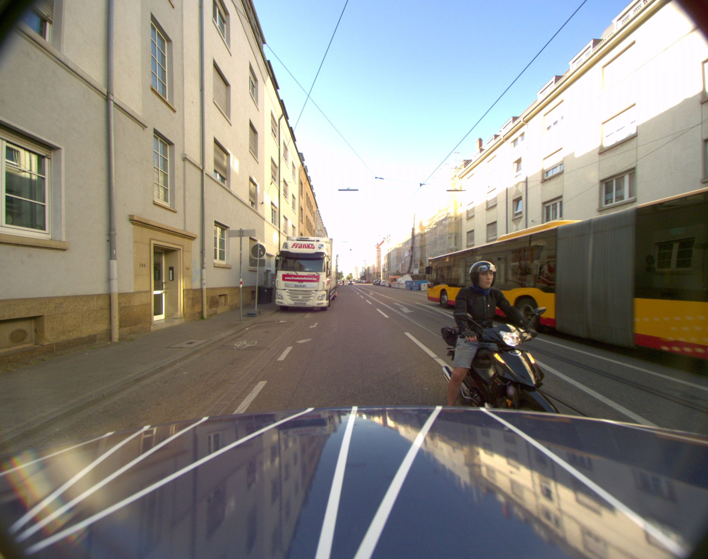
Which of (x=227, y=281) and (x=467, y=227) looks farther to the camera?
(x=467, y=227)

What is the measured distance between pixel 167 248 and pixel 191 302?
6.61 ft

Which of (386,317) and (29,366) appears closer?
(29,366)

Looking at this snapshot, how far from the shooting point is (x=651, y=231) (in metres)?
4.26

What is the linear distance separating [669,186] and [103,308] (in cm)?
2115

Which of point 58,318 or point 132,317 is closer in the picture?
point 58,318

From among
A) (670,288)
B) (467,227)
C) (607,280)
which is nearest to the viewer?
(670,288)

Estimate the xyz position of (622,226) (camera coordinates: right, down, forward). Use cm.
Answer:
(504, -105, 469)

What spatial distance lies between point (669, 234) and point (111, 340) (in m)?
10.7

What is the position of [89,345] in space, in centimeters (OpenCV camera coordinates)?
(-546, 130, 511)

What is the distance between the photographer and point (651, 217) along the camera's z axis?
4.27 m

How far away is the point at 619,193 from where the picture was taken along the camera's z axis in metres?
13.7

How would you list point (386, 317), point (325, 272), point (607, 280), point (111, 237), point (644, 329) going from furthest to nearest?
point (325, 272), point (386, 317), point (111, 237), point (607, 280), point (644, 329)

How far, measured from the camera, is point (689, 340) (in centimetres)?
378

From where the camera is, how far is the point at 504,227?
22.9 meters

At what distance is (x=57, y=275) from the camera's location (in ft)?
15.0

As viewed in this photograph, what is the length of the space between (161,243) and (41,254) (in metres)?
2.92

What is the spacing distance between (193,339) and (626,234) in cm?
988

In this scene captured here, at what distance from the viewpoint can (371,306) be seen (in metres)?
15.1

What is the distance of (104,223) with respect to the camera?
5.44m

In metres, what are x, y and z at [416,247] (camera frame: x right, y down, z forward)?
(10.86, -6.05, 43.81)

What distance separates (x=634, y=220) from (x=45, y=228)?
10.7 metres

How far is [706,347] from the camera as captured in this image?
3561 millimetres
